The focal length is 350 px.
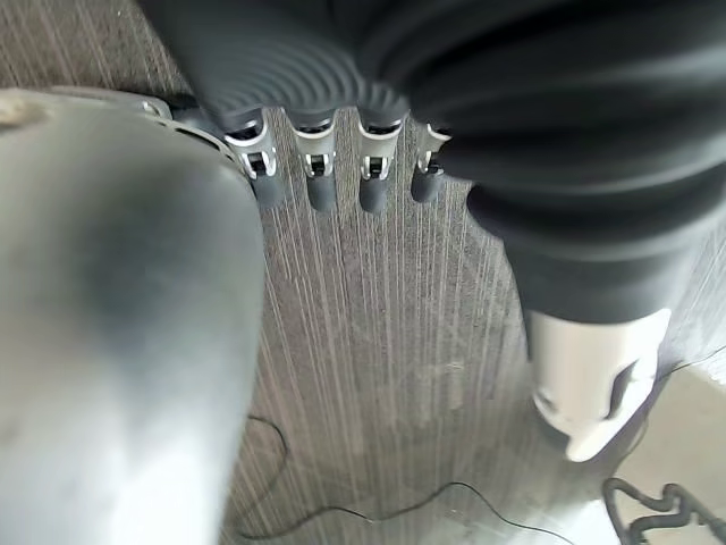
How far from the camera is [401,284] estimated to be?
32.17 inches

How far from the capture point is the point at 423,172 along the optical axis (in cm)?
20.5

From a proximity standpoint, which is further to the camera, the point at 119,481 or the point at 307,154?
the point at 307,154

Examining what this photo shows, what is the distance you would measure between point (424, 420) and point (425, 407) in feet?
0.203

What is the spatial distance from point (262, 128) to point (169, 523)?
0.116 m

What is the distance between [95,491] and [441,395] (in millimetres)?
1072

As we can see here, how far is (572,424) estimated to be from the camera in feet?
0.261

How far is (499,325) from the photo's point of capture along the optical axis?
3.249ft

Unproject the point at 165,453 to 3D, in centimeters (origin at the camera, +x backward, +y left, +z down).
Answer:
(-9.1, 5.3, 4.1)

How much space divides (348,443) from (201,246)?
104.1 centimetres

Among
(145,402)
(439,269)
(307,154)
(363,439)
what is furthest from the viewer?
(363,439)

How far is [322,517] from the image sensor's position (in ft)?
3.956

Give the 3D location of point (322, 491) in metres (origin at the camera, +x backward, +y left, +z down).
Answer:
(-1.134, 0.149, 0.639)

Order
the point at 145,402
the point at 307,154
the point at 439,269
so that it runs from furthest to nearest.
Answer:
the point at 439,269 > the point at 307,154 > the point at 145,402

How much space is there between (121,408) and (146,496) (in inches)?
0.88

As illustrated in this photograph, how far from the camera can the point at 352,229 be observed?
2.331 ft

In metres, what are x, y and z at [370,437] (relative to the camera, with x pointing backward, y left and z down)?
(-1.068, -0.004, 0.440)

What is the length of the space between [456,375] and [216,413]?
1.006 meters

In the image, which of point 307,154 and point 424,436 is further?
point 424,436

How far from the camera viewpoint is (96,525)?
75 mm

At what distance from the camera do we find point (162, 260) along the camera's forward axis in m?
0.111

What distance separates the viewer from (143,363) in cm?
9.3

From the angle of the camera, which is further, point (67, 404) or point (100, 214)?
point (100, 214)
